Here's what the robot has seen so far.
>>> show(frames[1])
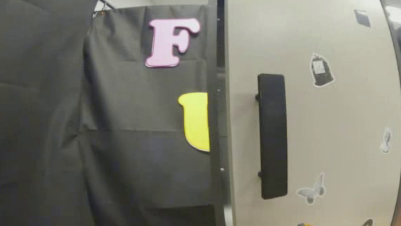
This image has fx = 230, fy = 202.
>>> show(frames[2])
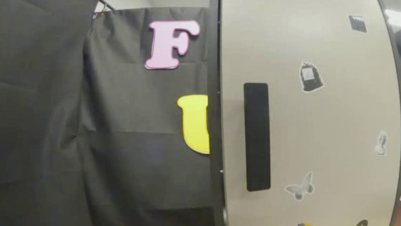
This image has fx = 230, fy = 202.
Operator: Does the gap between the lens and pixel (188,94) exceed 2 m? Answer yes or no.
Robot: no
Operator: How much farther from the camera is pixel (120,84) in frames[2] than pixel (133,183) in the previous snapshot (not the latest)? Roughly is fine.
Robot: 0.16 m
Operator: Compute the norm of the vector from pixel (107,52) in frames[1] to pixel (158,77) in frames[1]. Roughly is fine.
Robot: 0.40 m
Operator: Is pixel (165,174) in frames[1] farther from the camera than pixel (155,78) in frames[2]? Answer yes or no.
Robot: no
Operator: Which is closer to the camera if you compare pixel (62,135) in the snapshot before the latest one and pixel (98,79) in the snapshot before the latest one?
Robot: pixel (62,135) in the snapshot before the latest one
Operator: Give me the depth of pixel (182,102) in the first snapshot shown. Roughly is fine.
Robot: 1.16 m
